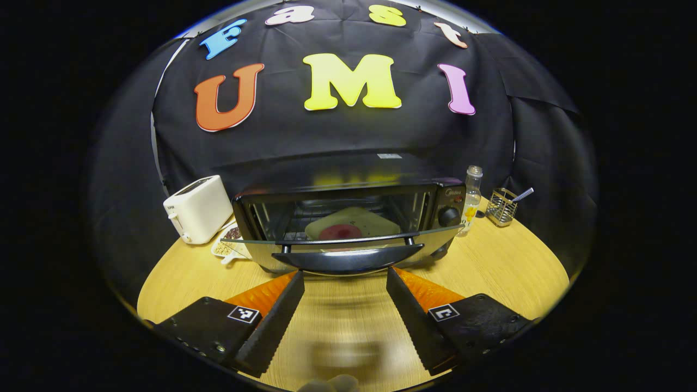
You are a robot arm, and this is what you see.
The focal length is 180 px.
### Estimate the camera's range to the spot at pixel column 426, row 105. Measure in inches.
19.5 in

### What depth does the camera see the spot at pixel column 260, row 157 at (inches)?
19.3 in

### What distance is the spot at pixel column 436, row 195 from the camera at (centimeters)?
20.0 cm

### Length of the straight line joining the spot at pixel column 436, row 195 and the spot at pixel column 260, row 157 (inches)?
20.0 in

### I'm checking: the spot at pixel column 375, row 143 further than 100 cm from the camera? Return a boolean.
false

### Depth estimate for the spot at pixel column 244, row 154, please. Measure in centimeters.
47.9 cm

